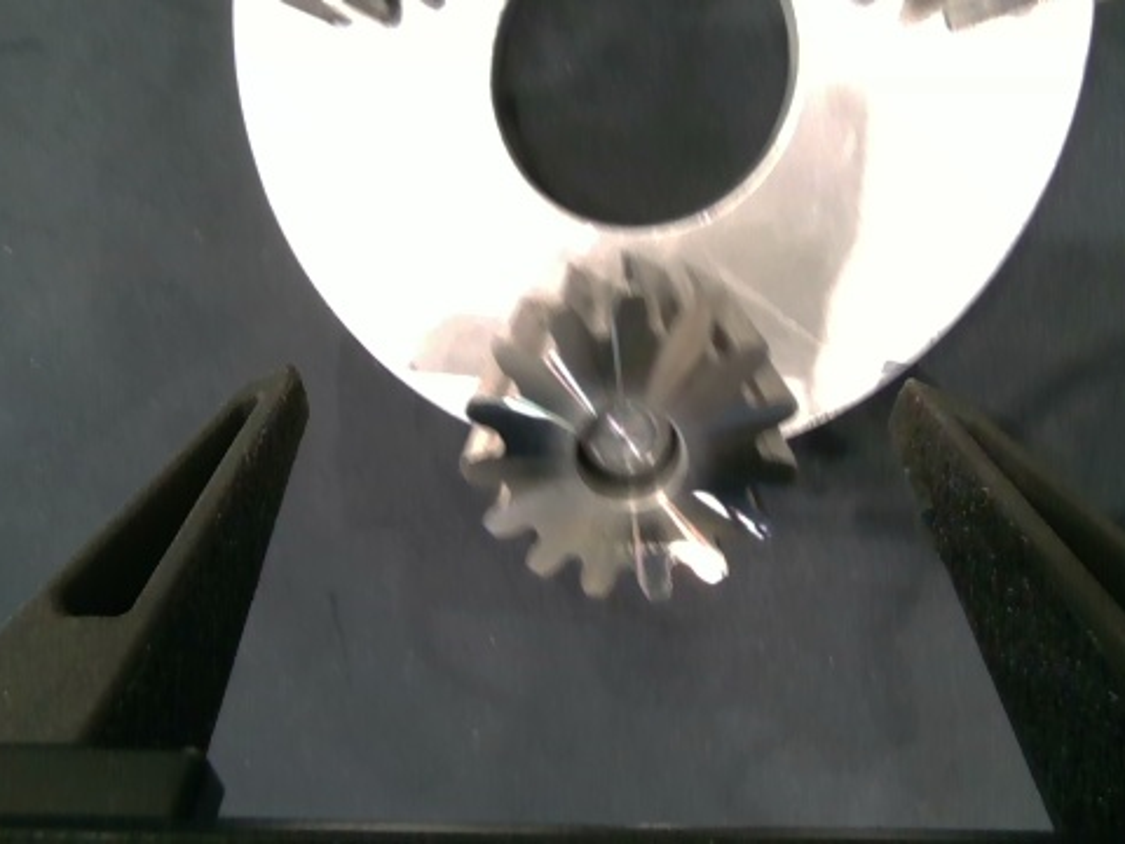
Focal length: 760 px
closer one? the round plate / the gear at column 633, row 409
The gear.

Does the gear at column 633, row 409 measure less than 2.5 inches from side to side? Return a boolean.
True

